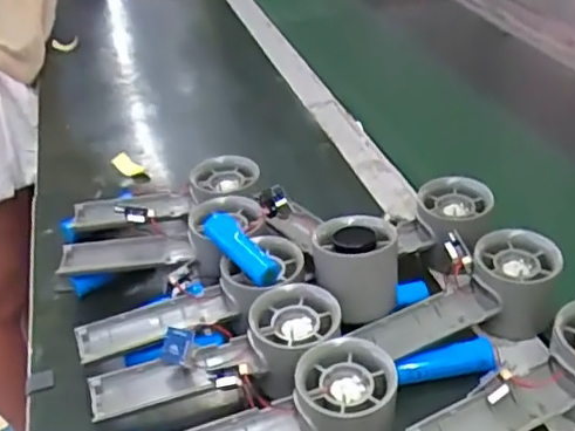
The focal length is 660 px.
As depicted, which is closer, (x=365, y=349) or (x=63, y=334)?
(x=365, y=349)

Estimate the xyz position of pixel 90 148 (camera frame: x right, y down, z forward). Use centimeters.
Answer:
(-22.1, -7.6, 74.9)

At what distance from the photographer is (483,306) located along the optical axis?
1.429ft

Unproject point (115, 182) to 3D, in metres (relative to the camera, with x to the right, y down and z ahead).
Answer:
(-0.171, -0.033, 0.662)

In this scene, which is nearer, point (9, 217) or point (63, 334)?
point (63, 334)

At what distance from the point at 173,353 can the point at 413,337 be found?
0.516 feet

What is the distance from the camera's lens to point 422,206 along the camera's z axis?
0.51m

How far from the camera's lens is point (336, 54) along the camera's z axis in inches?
43.95

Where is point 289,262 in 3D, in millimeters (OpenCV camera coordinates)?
(2, 33, 462)

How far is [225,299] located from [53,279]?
0.16 metres

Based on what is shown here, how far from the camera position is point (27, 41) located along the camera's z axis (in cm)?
80.6

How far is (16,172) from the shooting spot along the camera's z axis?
850 millimetres

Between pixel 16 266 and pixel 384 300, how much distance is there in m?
0.63

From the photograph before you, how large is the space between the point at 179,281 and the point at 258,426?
13.6 cm

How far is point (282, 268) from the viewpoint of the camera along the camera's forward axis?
0.46 m

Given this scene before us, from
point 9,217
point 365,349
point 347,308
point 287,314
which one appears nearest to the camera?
point 365,349

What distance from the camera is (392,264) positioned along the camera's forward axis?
1.451 ft

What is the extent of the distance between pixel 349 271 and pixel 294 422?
0.11m

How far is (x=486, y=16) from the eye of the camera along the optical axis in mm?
963

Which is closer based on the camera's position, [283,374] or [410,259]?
[283,374]

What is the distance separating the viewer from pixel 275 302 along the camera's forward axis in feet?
1.41

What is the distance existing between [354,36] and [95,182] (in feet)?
1.95

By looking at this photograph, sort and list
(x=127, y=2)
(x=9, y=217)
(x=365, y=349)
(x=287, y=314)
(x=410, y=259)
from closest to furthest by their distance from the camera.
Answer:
(x=365, y=349)
(x=287, y=314)
(x=410, y=259)
(x=9, y=217)
(x=127, y=2)
